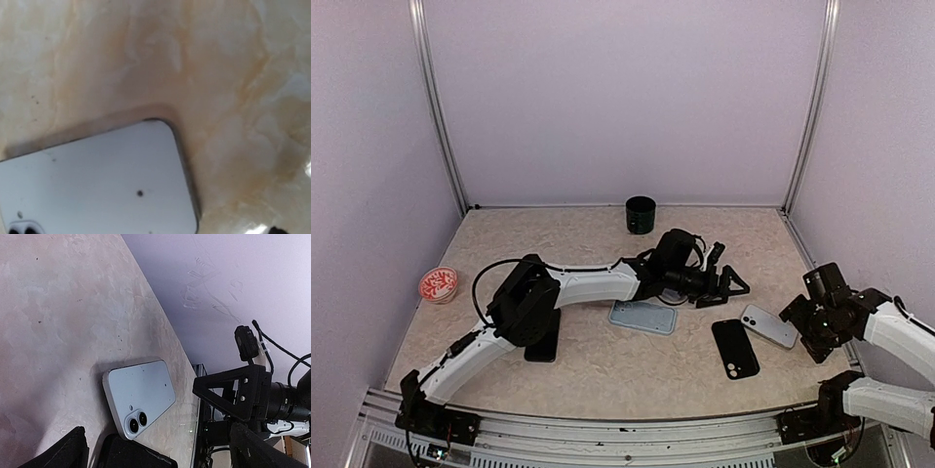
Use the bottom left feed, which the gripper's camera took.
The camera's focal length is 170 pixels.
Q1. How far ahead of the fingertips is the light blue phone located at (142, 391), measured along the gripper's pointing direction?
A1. 8.8 cm

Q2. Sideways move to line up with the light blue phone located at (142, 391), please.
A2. 1.6 cm left

